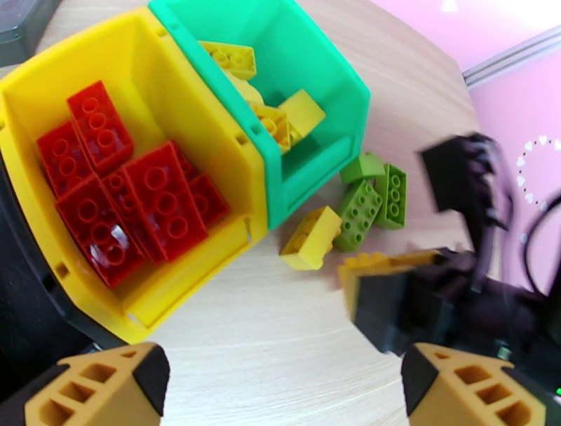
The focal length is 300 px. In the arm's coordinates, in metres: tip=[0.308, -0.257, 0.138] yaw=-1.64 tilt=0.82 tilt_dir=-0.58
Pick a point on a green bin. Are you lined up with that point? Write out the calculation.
Green bin: pixel (308, 175)
Going straight down, the gripper lands at: (200, 317)
Gap right in the image: about 0.064 m
Gap up in the image: about 0.104 m
Image right, in the arm's axes = (cos(yaw), sin(yaw)) = (cos(-1.64), sin(-1.64)) = (-0.069, -0.998)
Image up, in the arm's axes = (-sin(yaw), cos(yaw)) = (0.998, -0.069)
Move = gap right * image right + gap up * image up = 0.064 * (-0.069, -0.998) + 0.104 * (0.998, -0.069) = (0.099, -0.071) m
Target = tip + move = (0.308, -0.257) + (0.099, -0.071) = (0.407, -0.328) m
Distance to move = sqrt(0.099^2 + (-0.071)^2) = 0.122 m
Lined up (within 0.02 m)? 0.122 >= 0.02, so no
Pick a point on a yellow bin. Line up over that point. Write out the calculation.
Yellow bin: pixel (161, 90)
Going straight down, the gripper lands at: (200, 317)
Gap right in the image: about -0.049 m
Gap up in the image: about 0.147 m
Image right, in the arm's axes = (cos(yaw), sin(yaw)) = (cos(-1.64), sin(-1.64)) = (-0.069, -0.998)
Image up, in the arm's axes = (-sin(yaw), cos(yaw)) = (0.998, -0.069)
Move = gap right * image right + gap up * image up = -0.049 * (-0.069, -0.998) + 0.147 * (0.998, -0.069) = (0.150, 0.039) m
Target = tip + move = (0.308, -0.257) + (0.150, 0.039) = (0.458, -0.218) m
Distance to move = sqrt(0.150^2 + 0.039^2) = 0.155 m
Lined up already (within 0.02 m)? 0.155 >= 0.02, so no
